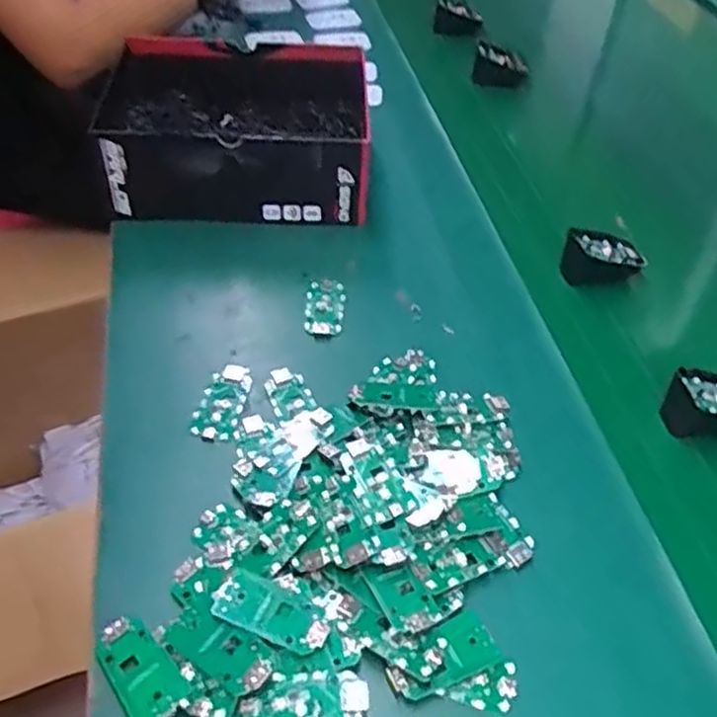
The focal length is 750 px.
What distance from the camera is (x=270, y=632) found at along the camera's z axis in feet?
1.340

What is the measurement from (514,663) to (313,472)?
16.7 cm

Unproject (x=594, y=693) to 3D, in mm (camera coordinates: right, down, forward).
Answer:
(131, 186, 418)

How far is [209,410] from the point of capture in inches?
21.29

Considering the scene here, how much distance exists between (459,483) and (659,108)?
49.63 inches

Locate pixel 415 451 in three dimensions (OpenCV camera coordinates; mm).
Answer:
(38, 62, 503)

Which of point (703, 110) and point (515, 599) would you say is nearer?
point (515, 599)

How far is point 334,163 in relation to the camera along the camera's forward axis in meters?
0.655

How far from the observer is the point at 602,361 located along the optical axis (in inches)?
25.44

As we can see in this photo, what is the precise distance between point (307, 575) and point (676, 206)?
1348 millimetres

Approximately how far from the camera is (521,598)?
0.448 meters

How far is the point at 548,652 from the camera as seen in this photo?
426 mm

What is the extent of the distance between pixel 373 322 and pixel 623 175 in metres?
1.154

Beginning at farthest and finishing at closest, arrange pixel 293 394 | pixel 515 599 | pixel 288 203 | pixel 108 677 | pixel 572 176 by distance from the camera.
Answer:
pixel 572 176, pixel 288 203, pixel 293 394, pixel 515 599, pixel 108 677

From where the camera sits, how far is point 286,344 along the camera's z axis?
1.941 ft

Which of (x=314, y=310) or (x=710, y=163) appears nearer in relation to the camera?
(x=314, y=310)

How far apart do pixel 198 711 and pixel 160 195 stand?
46.0cm

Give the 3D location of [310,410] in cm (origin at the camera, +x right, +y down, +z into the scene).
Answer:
(-3.5, 3.7, 54.3)

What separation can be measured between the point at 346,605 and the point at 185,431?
0.582 ft

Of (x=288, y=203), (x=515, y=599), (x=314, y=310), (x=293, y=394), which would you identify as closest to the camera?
(x=515, y=599)

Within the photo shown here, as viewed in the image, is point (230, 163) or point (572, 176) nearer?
point (230, 163)

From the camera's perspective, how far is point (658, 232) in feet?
5.101

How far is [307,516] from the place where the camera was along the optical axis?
1.511 feet
